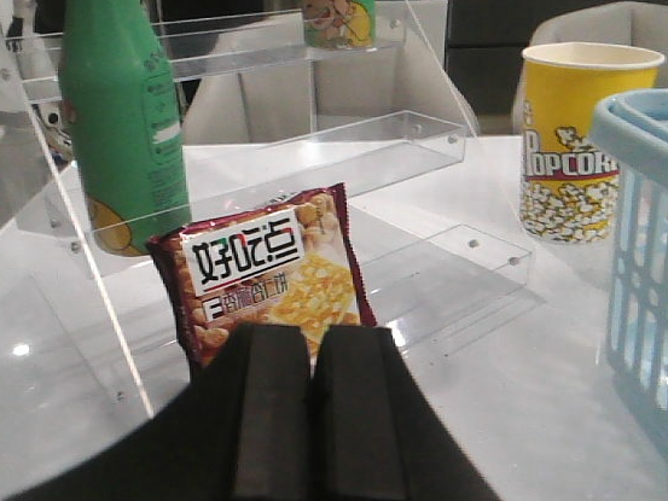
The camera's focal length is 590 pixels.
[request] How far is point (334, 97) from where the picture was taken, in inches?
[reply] 42.6 inches.
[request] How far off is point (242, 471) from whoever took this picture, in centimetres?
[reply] 7.5 centimetres.
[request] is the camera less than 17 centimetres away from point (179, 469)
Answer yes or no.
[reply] Yes.
